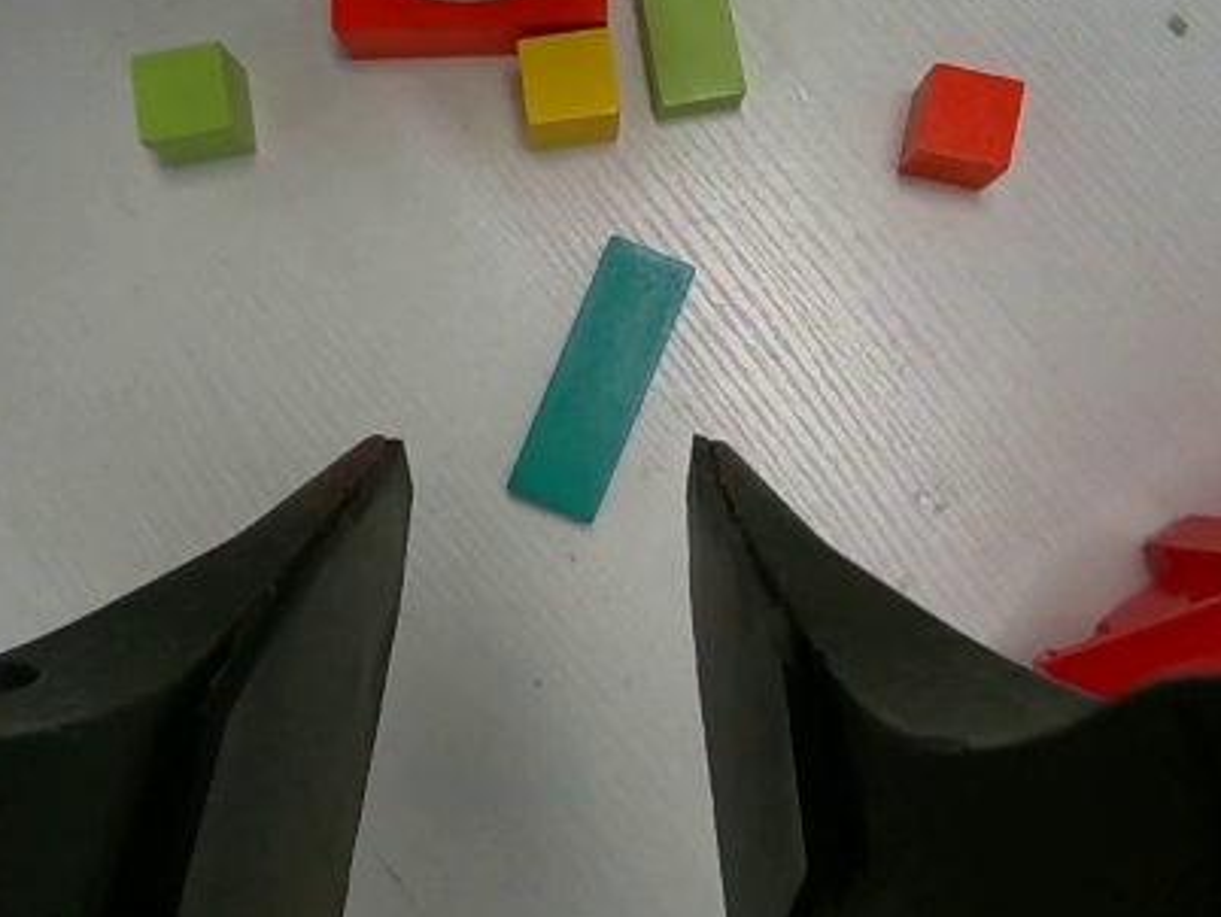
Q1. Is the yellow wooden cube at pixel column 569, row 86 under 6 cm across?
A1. Yes.

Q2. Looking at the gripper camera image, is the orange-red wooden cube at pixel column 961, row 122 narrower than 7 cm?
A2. Yes.

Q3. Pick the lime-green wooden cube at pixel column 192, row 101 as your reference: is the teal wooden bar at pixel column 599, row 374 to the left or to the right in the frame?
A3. Right.

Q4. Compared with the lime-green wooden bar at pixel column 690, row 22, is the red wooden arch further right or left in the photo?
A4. Left.

